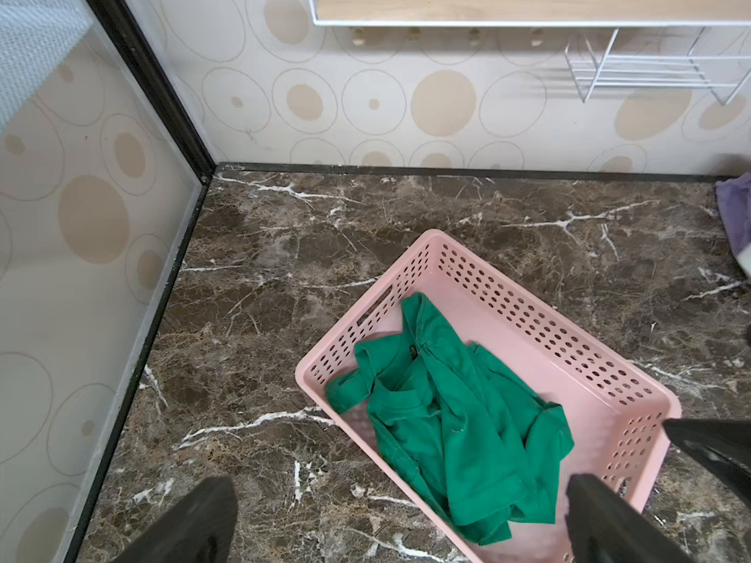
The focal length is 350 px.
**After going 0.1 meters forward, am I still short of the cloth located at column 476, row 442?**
yes

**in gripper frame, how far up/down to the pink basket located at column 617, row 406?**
down by 22.2 centimeters

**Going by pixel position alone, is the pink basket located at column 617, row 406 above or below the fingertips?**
above

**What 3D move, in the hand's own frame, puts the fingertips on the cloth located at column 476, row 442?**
right by 8.3 centimeters, down by 20.9 centimeters, forward by 20.1 centimeters

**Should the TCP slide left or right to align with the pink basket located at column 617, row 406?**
right

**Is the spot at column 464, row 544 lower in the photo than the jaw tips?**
yes

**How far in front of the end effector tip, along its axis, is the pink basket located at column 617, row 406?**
roughly 26.6 centimeters

